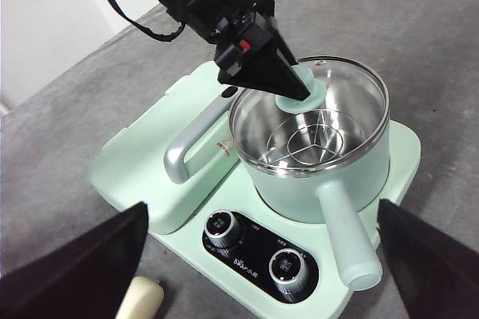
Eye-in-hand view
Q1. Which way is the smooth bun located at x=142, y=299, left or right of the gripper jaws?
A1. With the gripper as reference, the smooth bun located at x=142, y=299 sits to the left.

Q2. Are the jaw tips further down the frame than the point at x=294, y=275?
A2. No.

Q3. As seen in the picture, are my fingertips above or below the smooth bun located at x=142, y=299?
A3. In the picture, the fingertips are above the smooth bun located at x=142, y=299.

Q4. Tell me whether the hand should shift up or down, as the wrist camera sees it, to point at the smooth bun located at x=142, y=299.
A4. For the fingers to point right at the smooth bun located at x=142, y=299, the wrist-cam view says move down.

